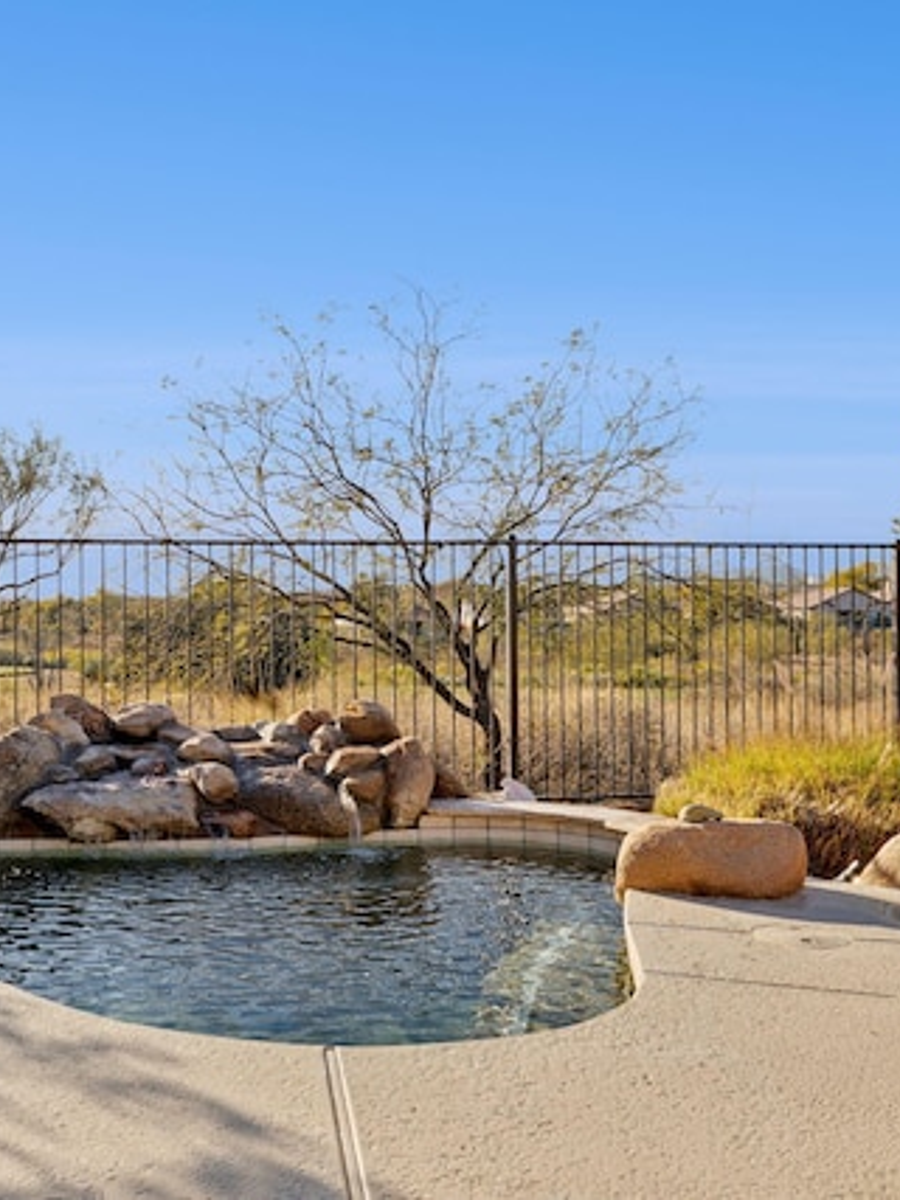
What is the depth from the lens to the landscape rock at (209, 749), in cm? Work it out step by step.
Edge pixels: (176, 752), (234, 752)
True size parallel to the image plane ≈ 34.5 cm
Size in the image = 234 − 176 = 58 px
Focal length ≈ 1350 px
Depth = focal length × true size ÷ size in the image = 1350 × 34.5 ÷ 58 = 803.0 cm
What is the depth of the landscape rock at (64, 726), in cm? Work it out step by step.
Edge pixels: (41, 712), (85, 747)
True size parallel to the image plane ≈ 33.4 cm
Size in the image = √((85 − 41)² + (747 − 712)²) = 56 px
Depth = focal length × true size ÷ size in the image = 1350 × 33.4 ÷ 56 = 805.2 cm
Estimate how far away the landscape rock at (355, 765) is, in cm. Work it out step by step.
Edge pixels: (323, 770), (381, 752)
True size parallel to the image plane ≈ 35.0 cm
Size in the image = √((381 − 323)² + (770 − 752)²) = 61 px
Depth = focal length × true size ÷ size in the image = 1350 × 35.0 ÷ 61 = 774.6 cm
